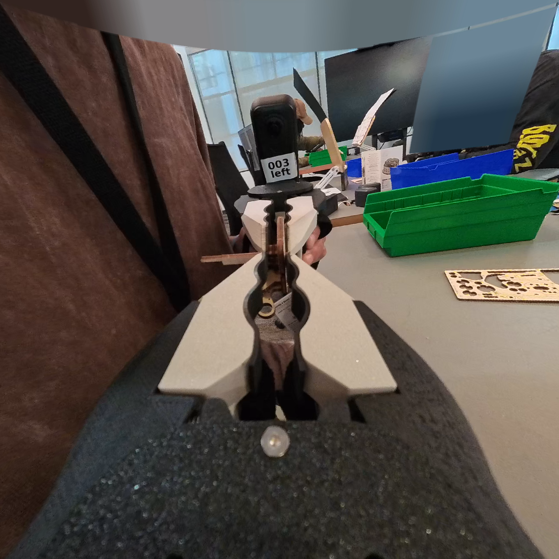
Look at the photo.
What's the as-the-crow-flies distance from the spot at pixel (371, 375) to the spot at pixel (546, 176)? In mm, please. 1025 mm
Say which is more distant from the camera: the spot at pixel (196, 72) or the spot at pixel (456, 458). the spot at pixel (196, 72)
How far is the spot at pixel (546, 176) from where the picture was taken? In mm, please. 683 mm
Which one is more in the foreground, the spot at pixel (209, 132) or the spot at pixel (371, 375)? the spot at pixel (371, 375)
How much larger is the depth of the spot at pixel (209, 211) than that of the spot at pixel (125, 177)? In mm, please. 82 mm
What's the 3D distance the spot at pixel (209, 211) to the spot at pixel (456, 458)? In mm, please. 251 mm
